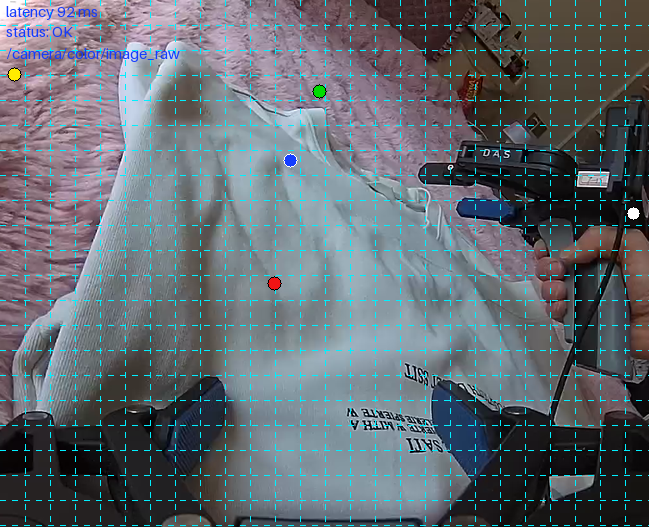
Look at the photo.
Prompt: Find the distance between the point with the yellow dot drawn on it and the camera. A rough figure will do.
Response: 17 cm

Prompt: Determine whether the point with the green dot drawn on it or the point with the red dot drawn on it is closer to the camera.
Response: The point with the red dot drawn on it

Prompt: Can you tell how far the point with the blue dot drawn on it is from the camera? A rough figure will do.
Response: 30 cm

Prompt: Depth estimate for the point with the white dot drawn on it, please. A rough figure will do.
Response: 28 cm

